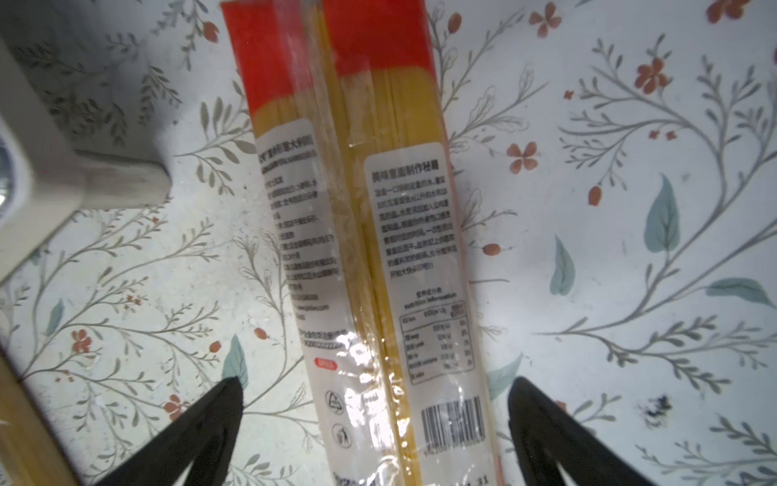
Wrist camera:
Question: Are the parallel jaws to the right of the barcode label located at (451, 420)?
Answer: no

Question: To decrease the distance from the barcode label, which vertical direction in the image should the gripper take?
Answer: down

